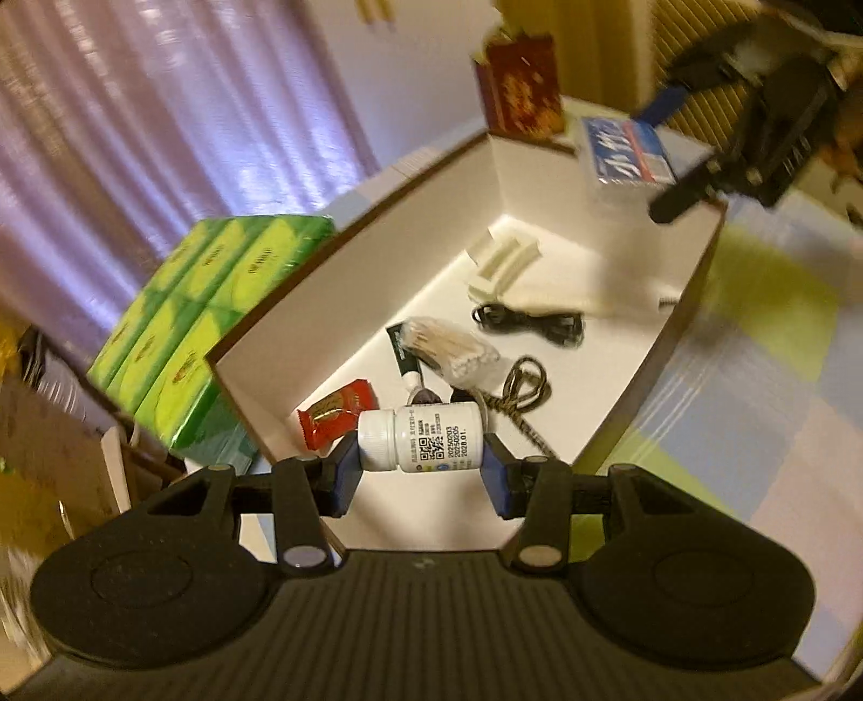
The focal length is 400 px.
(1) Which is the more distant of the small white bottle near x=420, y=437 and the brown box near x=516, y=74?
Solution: brown box
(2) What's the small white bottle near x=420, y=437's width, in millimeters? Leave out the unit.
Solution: 24
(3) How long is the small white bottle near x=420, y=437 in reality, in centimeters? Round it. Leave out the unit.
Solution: 4
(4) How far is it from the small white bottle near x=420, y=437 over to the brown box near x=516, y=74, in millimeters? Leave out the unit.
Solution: 505
